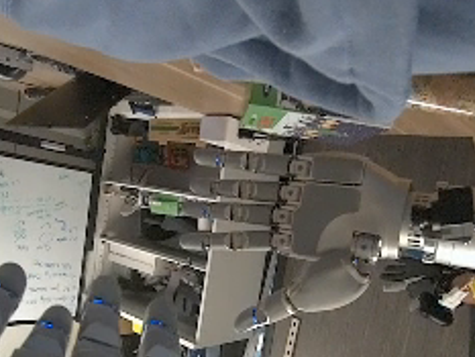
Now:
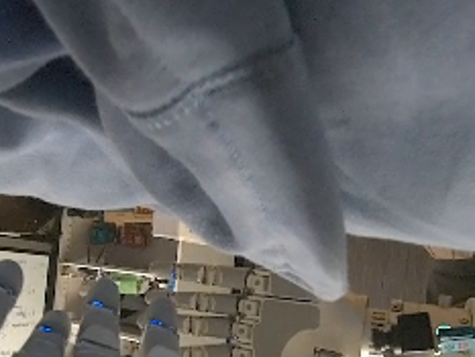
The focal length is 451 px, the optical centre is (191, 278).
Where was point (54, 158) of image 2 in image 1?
out of view
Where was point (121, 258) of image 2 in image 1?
[162, 178]
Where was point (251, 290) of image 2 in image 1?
[294, 176]
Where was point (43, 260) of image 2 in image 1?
[87, 177]
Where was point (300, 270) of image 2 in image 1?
[364, 70]
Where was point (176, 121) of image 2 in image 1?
out of view
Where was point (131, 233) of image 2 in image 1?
[174, 154]
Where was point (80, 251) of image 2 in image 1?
[123, 171]
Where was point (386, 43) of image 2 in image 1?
out of view
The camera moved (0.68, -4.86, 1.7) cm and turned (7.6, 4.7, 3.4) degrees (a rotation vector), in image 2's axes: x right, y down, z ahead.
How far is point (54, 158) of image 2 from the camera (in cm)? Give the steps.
In image 1: out of view, so can't triangulate
Depth ≈ 24.9 cm
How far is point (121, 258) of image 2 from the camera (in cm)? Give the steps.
In image 1: (162, 178)
Lens distortion: small, but non-square pixels can throw off triangulation
Depth ≈ 244.1 cm
